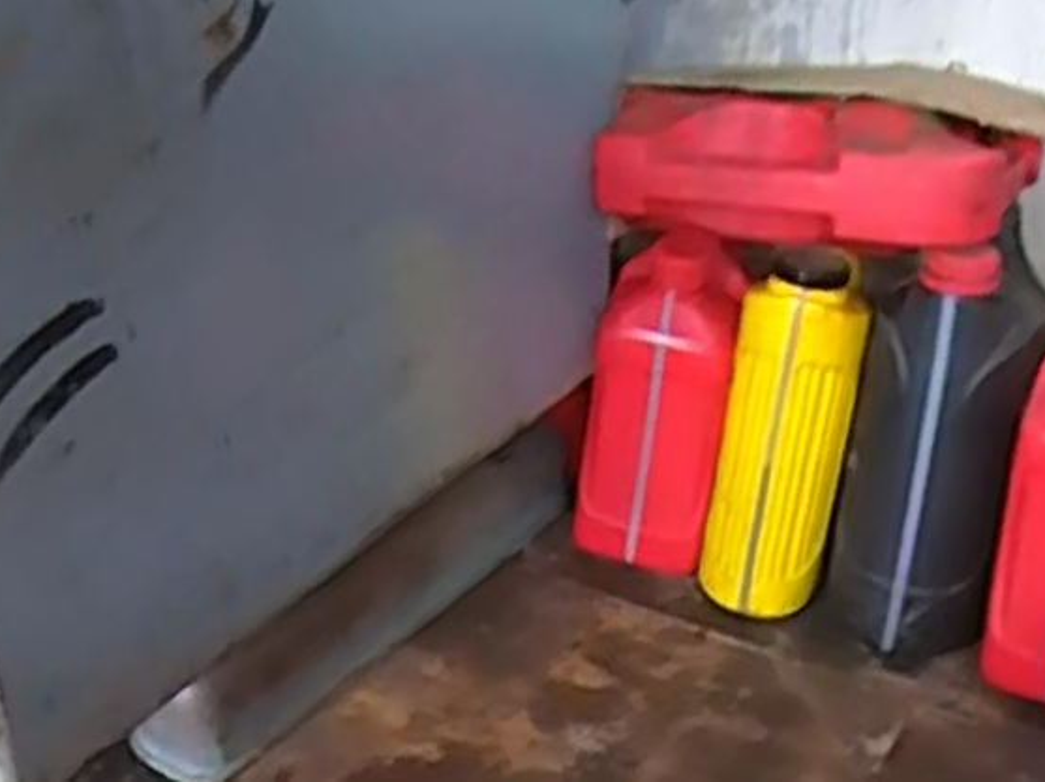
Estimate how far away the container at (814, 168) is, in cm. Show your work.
Edges: (592, 154), (1033, 179)
Physical size ~ 31.8 cm
Size in pixels = sqrt((1033 - 592)**2 + (179 - 154)**2) = 442 px
Focal length ~ 1420 px
Distance = focal length * physical size / size in pixels = 1420 * 31.8 / 442 = 102.2 cm
